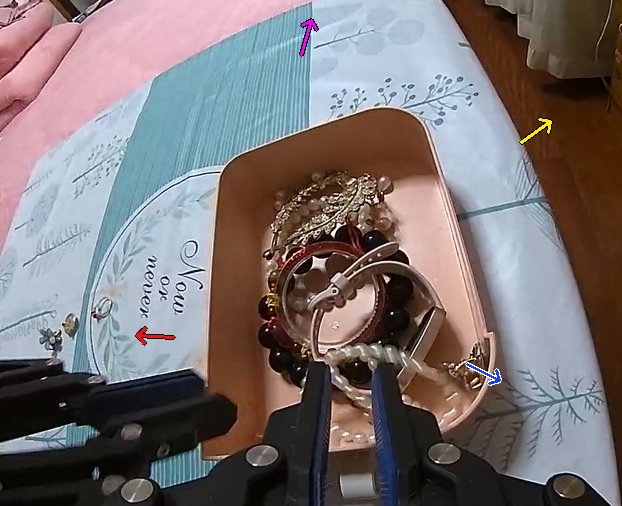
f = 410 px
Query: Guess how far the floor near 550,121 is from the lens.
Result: 94.2cm
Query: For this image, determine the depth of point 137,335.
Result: 28.3cm
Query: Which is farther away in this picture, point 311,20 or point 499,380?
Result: Point 311,20
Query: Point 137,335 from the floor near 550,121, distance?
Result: 111.0cm
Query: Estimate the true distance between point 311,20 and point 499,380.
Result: 39.8cm
